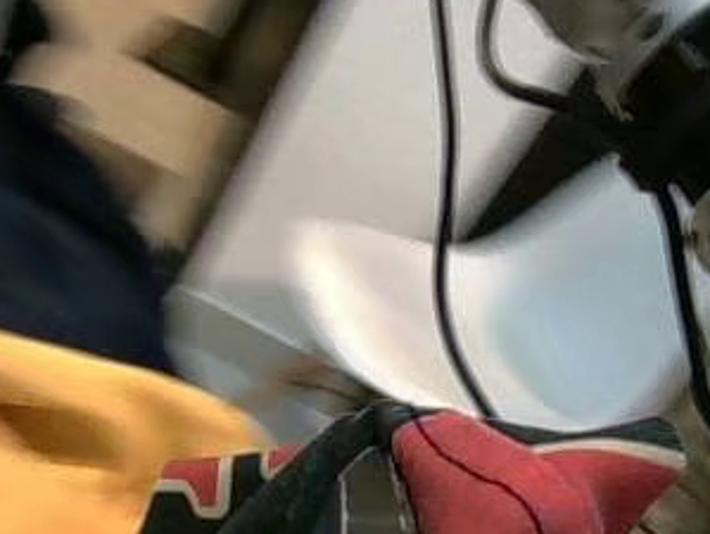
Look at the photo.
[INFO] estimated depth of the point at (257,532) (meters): 0.096
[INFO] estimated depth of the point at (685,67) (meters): 0.274
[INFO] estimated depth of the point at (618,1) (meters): 0.281
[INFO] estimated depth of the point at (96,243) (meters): 0.332
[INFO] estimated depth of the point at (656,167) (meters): 0.287
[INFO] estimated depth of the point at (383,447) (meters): 0.096
